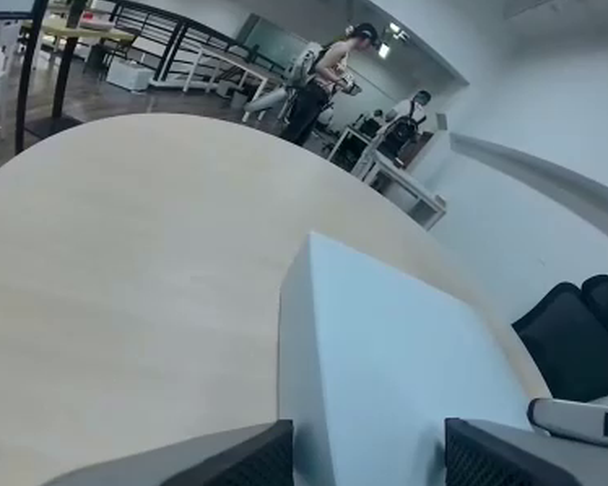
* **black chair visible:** yes
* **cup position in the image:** no cup in view
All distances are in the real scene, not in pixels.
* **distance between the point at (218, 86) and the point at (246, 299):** 5.28 metres
